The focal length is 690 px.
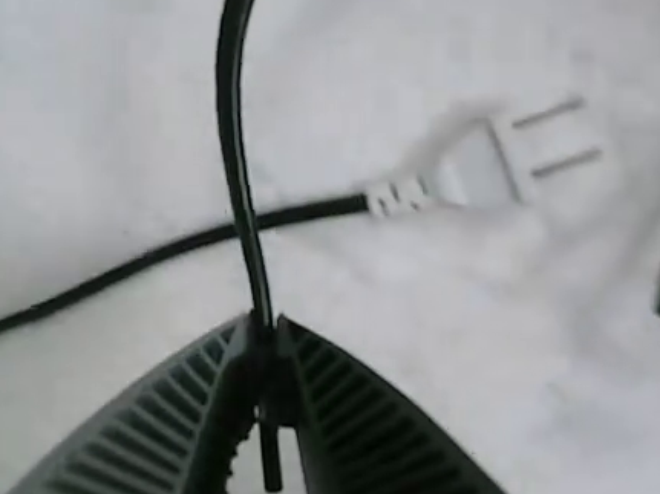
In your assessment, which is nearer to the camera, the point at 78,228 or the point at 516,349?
the point at 78,228

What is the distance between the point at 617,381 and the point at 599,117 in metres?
0.079

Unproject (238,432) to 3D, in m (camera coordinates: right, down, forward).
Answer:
(-0.014, 0.029, 0.110)

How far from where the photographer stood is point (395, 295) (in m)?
0.180

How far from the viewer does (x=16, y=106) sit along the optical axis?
0.143 m

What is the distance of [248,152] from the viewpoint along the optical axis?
0.153m

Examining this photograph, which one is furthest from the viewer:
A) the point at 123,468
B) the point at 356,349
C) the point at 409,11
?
the point at 356,349

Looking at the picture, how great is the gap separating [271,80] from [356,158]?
27 millimetres

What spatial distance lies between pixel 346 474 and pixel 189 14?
92 mm

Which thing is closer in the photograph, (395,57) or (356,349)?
(395,57)

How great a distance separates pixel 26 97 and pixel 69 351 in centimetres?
7.3

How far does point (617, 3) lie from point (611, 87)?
0.018 meters

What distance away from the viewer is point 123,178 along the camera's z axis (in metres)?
0.154

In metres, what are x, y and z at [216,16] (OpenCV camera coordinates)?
(-0.023, -0.047, 0.137)

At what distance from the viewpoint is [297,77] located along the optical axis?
0.144 meters

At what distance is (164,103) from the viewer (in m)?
0.145

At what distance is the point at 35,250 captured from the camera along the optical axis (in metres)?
0.163

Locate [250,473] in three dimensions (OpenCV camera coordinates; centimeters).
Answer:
(-2.4, 6.7, 20.9)

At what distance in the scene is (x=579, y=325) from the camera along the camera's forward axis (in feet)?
0.611

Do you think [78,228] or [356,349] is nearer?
[78,228]

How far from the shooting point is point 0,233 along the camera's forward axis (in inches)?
6.35

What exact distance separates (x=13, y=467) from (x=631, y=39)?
0.650 feet

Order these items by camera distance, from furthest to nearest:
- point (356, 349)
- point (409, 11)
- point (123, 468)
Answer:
point (356, 349) > point (409, 11) > point (123, 468)
